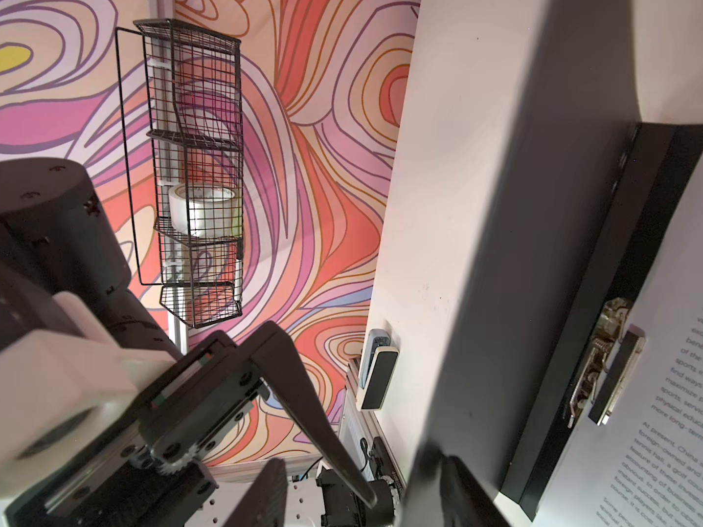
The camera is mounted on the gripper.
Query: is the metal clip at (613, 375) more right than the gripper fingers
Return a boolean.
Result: True
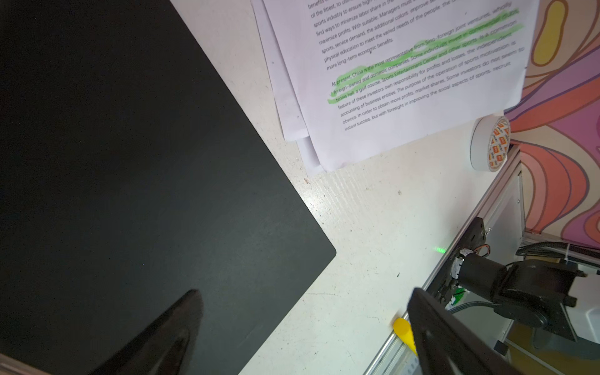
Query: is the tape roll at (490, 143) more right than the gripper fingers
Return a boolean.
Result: True
